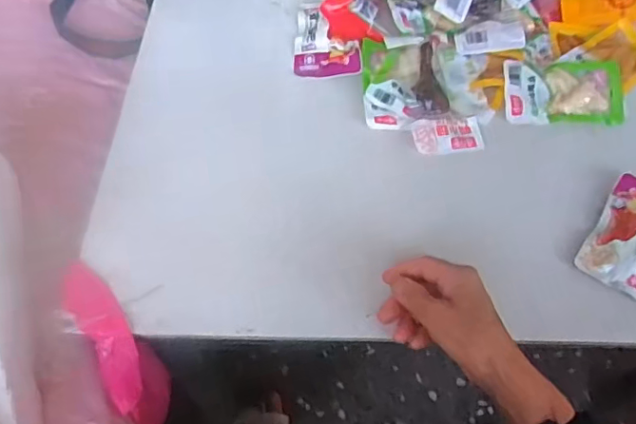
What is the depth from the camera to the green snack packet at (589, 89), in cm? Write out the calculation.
Opposite edges: (549, 92), (624, 92)
Physical size across the view: about 8.7 cm
Size in the image = 624 - 549 = 75 px
Focal length: about 530 px
Distance = focal length * physical size / size in the image = 530 * 8.7 / 75 = 61.5 cm
